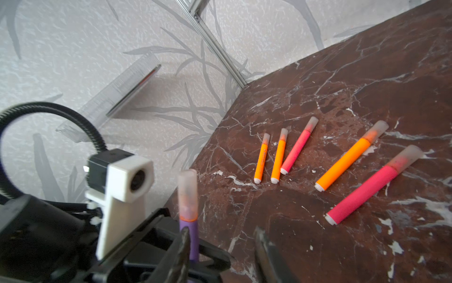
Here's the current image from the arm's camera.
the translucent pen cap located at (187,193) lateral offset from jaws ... Left: 2.4 cm.
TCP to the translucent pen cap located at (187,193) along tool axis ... 3.4 cm.
